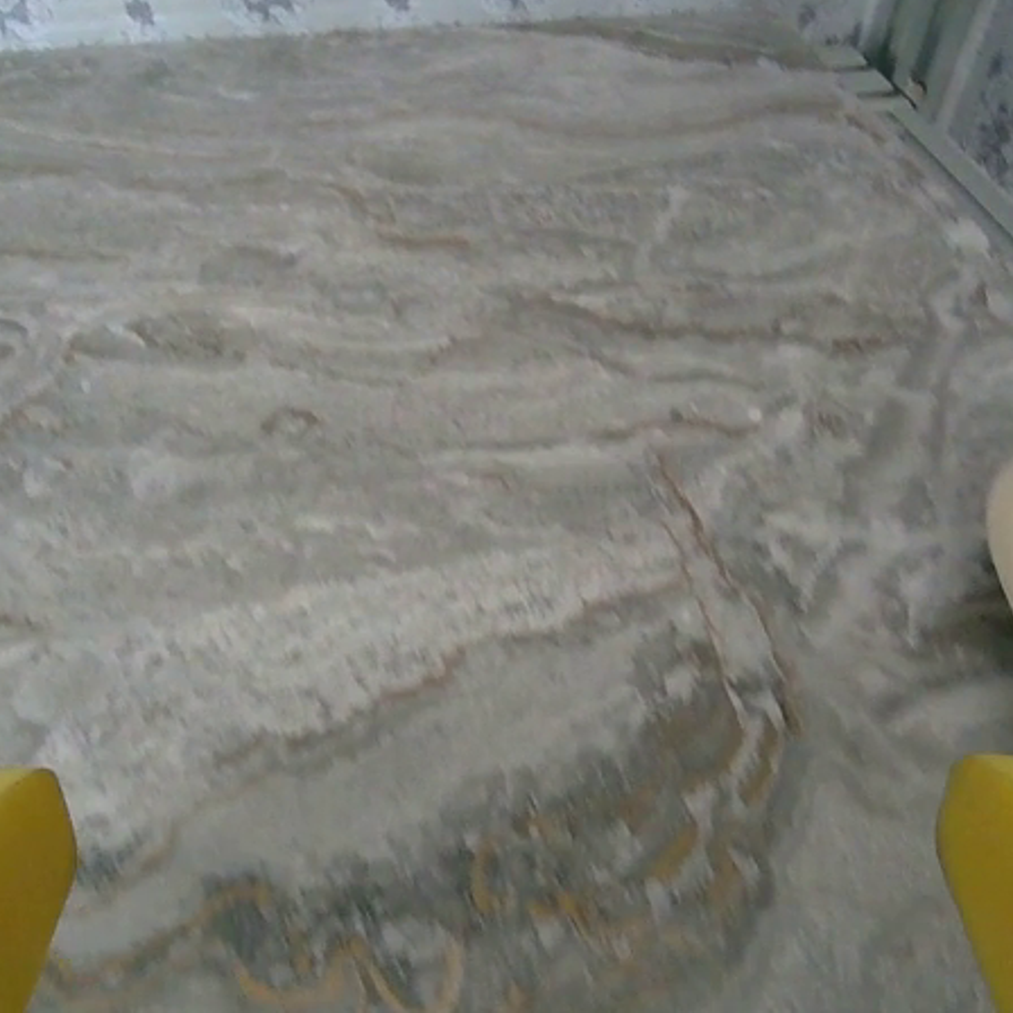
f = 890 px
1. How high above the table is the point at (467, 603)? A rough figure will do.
~0 centimeters
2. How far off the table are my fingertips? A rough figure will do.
~7 centimeters
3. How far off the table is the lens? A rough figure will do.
~16 centimeters
